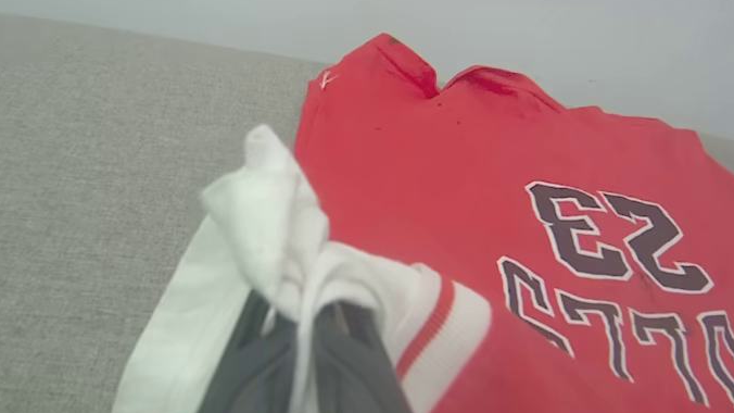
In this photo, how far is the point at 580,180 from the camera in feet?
1.15

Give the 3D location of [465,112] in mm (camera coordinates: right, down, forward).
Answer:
(69, -67, 391)

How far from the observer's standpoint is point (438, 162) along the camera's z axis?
0.33 m

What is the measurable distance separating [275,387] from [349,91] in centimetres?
31.2

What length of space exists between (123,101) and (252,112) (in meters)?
0.08

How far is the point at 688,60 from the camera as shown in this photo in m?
0.68

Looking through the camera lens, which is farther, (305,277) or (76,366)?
(76,366)

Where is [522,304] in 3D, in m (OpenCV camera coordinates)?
(0.069, 0.044, 0.243)

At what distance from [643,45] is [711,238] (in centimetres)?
41.1

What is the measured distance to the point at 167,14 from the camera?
0.58m

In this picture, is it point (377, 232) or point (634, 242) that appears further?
point (634, 242)

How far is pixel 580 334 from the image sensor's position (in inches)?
9.32

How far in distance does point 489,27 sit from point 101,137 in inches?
19.04

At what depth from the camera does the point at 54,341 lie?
6.87 inches

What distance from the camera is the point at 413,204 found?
28.9cm

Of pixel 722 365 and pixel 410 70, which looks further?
pixel 410 70

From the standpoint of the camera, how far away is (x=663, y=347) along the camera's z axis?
0.803 feet
